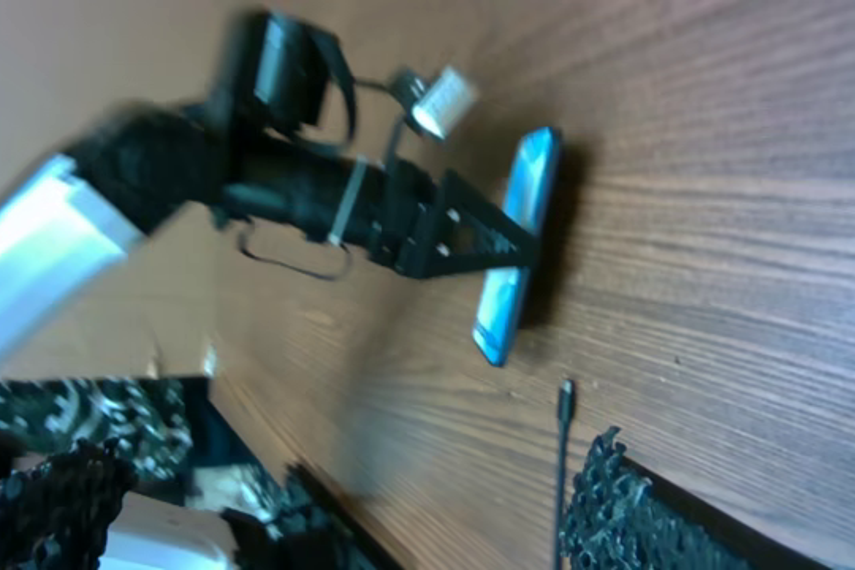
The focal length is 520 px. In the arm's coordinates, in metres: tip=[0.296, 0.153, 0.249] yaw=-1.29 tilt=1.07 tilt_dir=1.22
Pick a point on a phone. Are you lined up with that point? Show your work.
Phone: pixel (534, 168)
Going straight down, the gripper lands at: (814, 393)
Error right in the picture ≈ -0.124 m
Error up in the picture ≈ 0.137 m
Picture right, in the arm's axes = (cos(yaw), sin(yaw)) = (cos(-1.29), sin(-1.29)) = (0.277, -0.961)
Picture up, in the arm's axes = (-sin(yaw), cos(yaw)) = (0.961, 0.277)
Move = error right · picture right + error up · picture up = -0.124 · (0.277, -0.961) + 0.137 · (0.961, 0.277) = (0.097, 0.157) m
Target = tip + move = (0.296, 0.153) + (0.097, 0.157) = (0.393, 0.310) m
Length of the move = √(0.097² + 0.157²) = 0.185 m
Lined up (within 0.02 m)? 0.185 ≥ 0.02, so no
